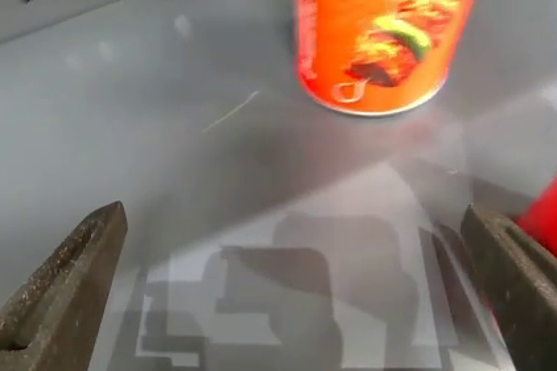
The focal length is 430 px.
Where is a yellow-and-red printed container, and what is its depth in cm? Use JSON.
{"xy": [375, 42], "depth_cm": 14.9}
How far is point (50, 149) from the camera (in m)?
0.189
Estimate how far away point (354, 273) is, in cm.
15.2
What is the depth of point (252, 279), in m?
0.153
